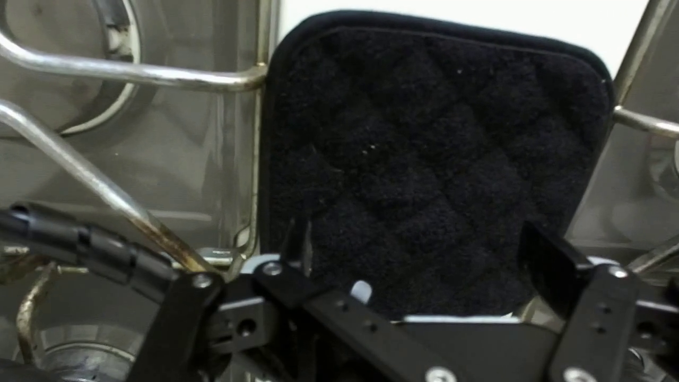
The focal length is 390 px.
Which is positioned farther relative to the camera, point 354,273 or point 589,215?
point 589,215

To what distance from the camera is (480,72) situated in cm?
17.2

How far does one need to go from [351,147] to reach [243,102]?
5.9 cm

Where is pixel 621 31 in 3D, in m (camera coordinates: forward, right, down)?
(0.180, 0.128, -0.074)

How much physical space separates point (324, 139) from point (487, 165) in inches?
3.21

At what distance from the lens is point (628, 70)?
0.188 m

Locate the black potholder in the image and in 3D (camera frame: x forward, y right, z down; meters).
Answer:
(435,154), at (0.187, 0.045, -0.018)

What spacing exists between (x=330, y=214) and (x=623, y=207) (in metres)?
0.191

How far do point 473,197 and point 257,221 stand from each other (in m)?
0.113

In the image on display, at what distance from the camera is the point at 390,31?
161mm

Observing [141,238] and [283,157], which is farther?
[141,238]

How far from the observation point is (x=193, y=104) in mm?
193

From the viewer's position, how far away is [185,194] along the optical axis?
8.43 inches

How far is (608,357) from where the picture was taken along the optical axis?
0.074 metres

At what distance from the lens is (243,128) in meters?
0.197

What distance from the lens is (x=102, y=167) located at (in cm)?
20.1

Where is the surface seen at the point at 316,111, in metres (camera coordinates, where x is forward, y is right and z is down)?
(0.172, -0.012, -0.036)

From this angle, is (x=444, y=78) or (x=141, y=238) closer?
(x=444, y=78)
